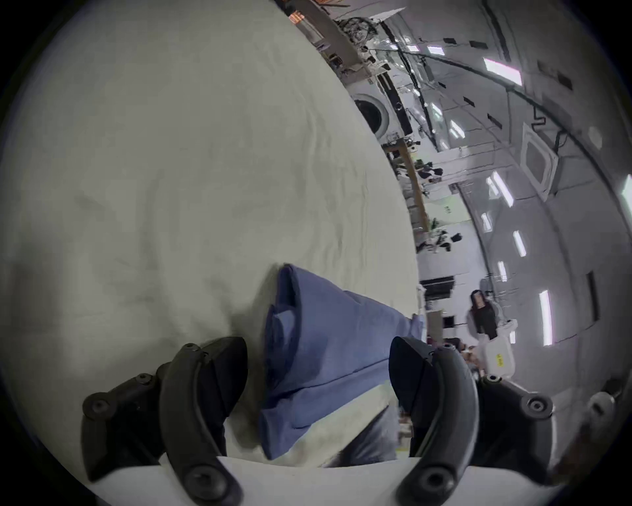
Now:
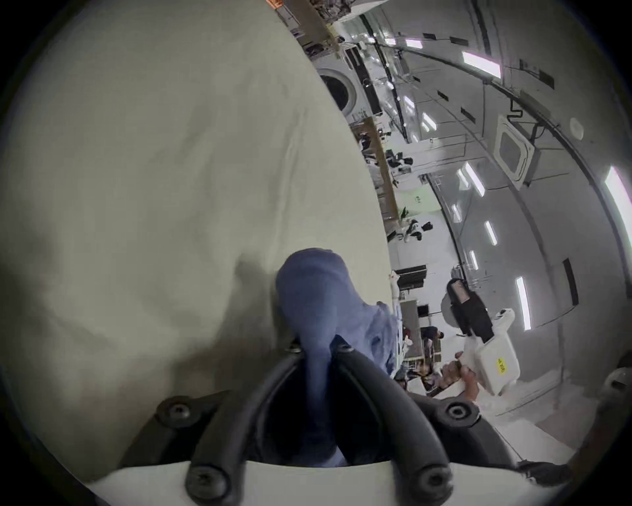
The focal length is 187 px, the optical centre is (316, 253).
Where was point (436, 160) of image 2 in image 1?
[466, 168]
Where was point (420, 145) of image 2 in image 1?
[449, 154]
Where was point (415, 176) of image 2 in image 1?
[446, 185]
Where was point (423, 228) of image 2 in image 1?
[452, 239]
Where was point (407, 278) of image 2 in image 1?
[434, 288]
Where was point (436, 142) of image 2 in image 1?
[465, 150]
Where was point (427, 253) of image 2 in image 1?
[456, 264]
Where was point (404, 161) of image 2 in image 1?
[434, 171]
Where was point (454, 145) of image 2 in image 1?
[482, 153]
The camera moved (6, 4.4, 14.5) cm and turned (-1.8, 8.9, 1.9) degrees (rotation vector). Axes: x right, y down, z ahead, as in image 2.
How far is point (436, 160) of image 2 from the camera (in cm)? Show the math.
Match in image 1: (466, 168)
Lens distortion: too large to triangulate
Depth by eye ≈ 547.7 cm
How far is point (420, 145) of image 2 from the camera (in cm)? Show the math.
Match in image 1: (449, 154)
Lens distortion: too large to triangulate
Depth by eye ≈ 545.2 cm
